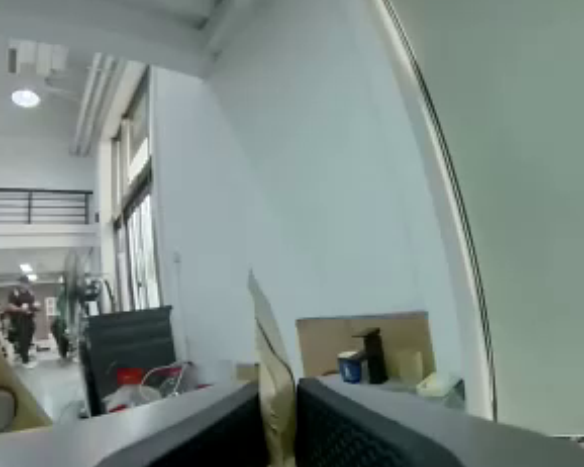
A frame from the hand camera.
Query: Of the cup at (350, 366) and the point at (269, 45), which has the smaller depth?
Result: The cup at (350, 366)
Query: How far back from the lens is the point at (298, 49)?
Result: ~1.30 m
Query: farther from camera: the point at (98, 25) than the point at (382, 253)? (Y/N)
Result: Y
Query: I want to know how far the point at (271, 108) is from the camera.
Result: ~1.45 m
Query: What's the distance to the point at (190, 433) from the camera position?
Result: ~0.07 m
